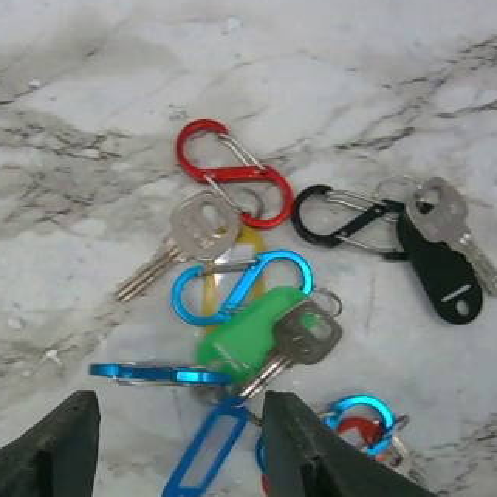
In this image, the green-tagged key @ column 253, row 333 sits on the gripper's right.
Projected onto the approach axis, the distance from the fingertips to the green-tagged key @ column 253, row 333 comes to 58 mm.
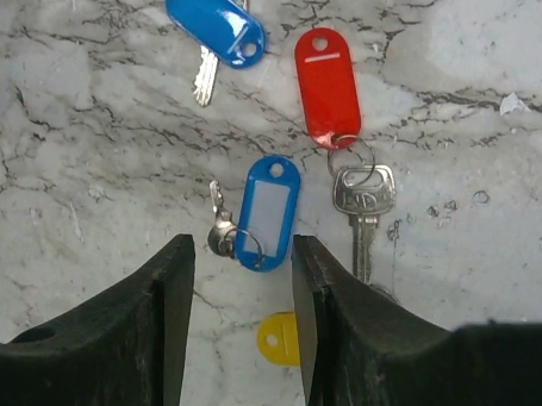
Projected onto the approach axis, the distance from the fingertips to the blue-framed tag @ column 268, row 211 comes to 35 mm.
